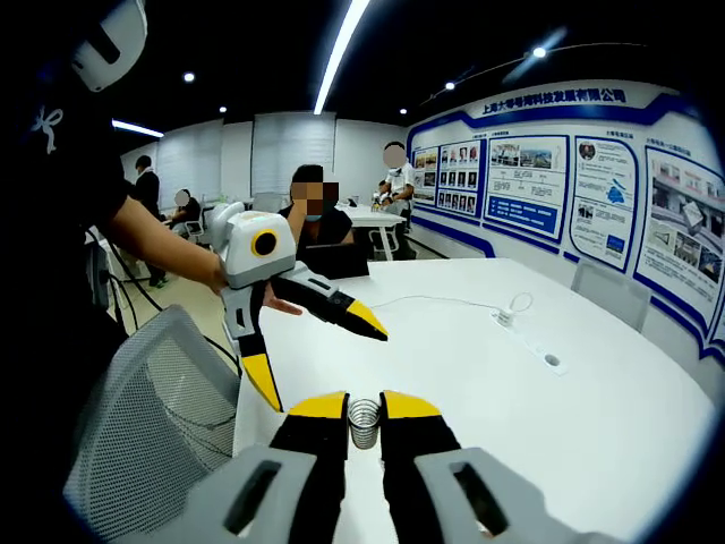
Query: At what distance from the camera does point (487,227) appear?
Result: Point (487,227) sits about 2.686 meters away.
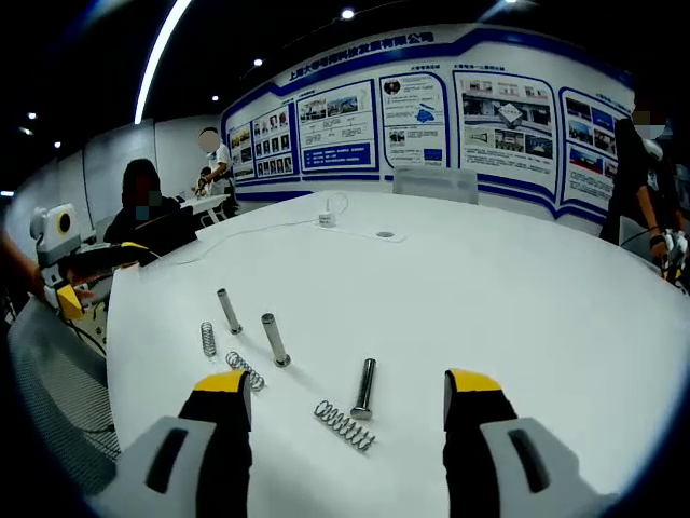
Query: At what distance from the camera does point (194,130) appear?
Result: Point (194,130) sits about 3.261 meters away.
